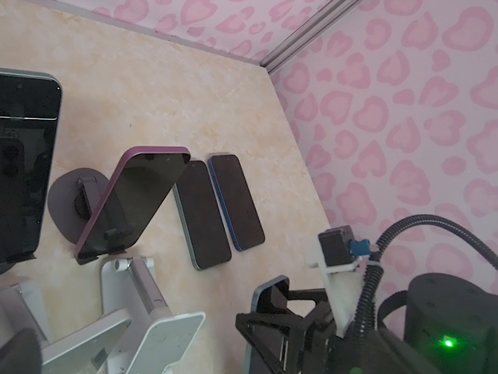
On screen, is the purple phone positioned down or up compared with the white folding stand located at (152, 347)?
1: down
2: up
2: up
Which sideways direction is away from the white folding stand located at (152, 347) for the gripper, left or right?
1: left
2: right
2: right
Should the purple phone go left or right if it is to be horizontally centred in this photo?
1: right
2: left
1: right
